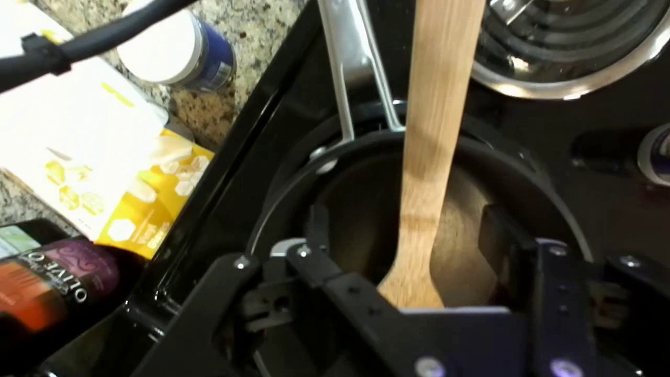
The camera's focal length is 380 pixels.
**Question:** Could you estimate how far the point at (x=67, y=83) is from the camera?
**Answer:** 33.8 cm.

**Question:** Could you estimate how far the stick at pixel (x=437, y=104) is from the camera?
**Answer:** 16.0 cm.

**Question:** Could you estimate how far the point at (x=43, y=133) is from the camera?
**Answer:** 34.2 cm.

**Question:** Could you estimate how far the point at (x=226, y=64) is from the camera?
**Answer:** 35.6 cm.

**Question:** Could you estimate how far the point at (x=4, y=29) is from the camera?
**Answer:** 34.5 cm.

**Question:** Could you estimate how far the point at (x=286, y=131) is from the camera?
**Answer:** 32.1 cm.

